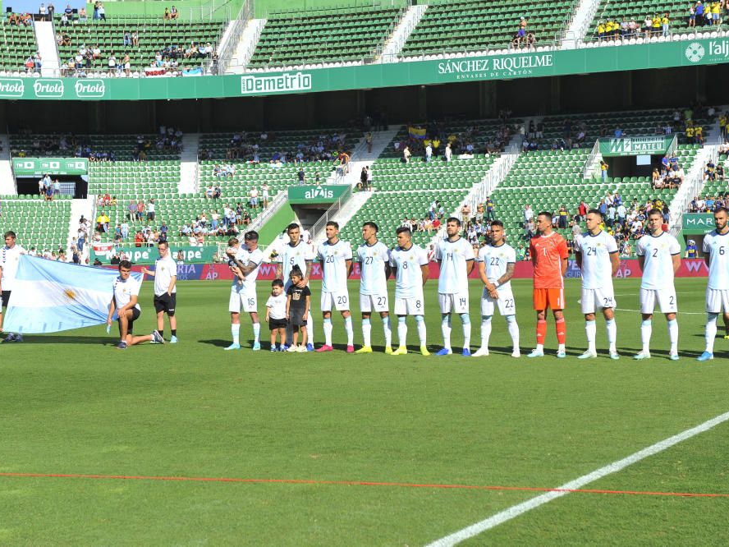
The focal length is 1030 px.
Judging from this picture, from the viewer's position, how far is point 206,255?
4697cm

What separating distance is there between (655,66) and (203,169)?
24005 millimetres

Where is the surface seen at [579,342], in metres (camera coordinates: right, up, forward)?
(3.61, -1.15, 17.43)

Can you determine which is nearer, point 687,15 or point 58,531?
point 58,531

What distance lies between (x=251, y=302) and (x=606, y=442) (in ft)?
30.7

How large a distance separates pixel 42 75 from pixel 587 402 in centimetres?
4917

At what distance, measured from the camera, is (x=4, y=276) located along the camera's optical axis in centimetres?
1901

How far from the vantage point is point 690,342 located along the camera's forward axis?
17.1 meters

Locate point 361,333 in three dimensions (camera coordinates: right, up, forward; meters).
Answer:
(-0.06, -1.16, 20.03)

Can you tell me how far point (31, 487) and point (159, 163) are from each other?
50694 mm

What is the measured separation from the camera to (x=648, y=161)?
4900 centimetres

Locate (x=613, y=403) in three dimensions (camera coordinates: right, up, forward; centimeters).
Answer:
(258, -135, 1074)

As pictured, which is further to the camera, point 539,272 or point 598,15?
point 598,15

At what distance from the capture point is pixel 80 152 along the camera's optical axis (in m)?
56.9

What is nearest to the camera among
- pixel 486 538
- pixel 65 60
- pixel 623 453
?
pixel 486 538

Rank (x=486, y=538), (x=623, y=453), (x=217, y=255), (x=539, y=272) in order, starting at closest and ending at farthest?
1. (x=486, y=538)
2. (x=623, y=453)
3. (x=539, y=272)
4. (x=217, y=255)

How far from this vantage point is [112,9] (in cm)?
6295

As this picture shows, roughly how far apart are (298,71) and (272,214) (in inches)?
326

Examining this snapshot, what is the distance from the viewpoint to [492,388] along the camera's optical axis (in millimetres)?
11967

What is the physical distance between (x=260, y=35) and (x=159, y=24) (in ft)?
21.1

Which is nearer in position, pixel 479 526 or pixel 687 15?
pixel 479 526

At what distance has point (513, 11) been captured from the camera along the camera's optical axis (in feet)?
179

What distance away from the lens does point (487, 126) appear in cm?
5444
